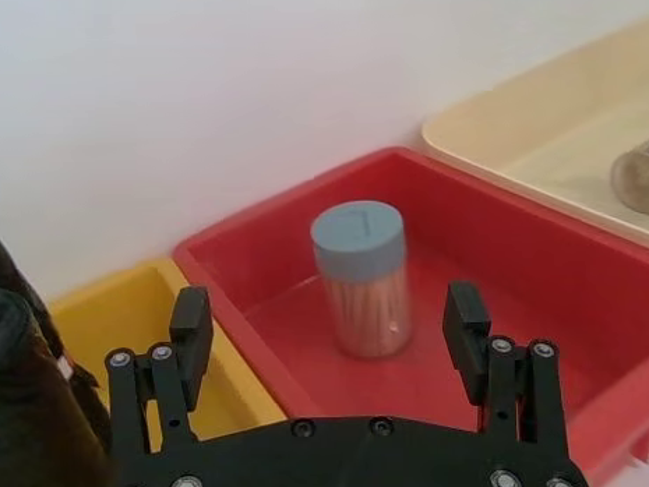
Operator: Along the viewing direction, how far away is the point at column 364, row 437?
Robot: 0.114 m
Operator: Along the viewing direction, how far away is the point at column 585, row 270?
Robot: 0.282 m
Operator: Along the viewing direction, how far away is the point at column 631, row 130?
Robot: 0.521 m
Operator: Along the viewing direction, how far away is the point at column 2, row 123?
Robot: 0.266 m
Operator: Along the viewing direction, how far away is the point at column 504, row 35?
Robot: 0.445 m
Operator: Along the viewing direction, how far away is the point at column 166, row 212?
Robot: 0.335 m
